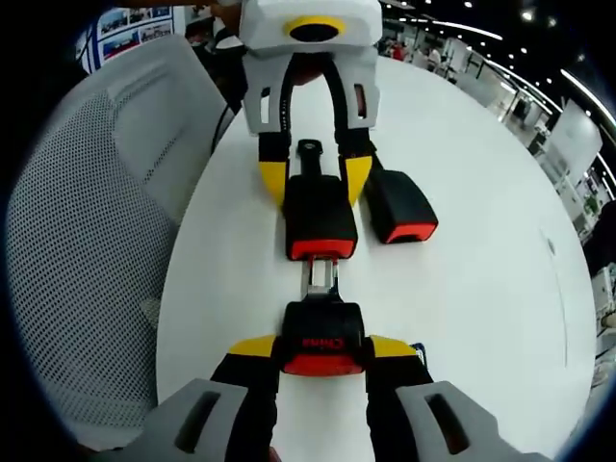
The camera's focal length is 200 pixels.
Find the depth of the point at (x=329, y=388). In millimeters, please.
around 117 mm
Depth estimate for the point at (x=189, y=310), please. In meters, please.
around 0.135 m
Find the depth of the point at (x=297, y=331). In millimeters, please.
around 110 mm
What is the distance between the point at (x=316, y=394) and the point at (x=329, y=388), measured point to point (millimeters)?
around 11 mm
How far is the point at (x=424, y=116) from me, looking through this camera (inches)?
around 13.9 in
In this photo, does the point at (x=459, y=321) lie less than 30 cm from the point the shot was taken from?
yep
